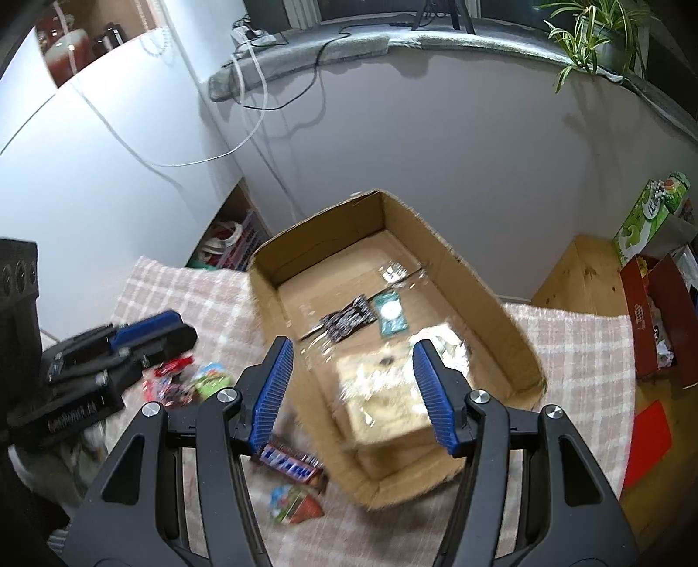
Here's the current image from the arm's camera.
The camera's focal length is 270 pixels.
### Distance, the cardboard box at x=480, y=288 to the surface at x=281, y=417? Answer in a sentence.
It comes to 22.0 cm.

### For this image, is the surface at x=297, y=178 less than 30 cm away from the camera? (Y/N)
N.

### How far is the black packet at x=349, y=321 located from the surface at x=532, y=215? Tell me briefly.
About 58.0 cm.

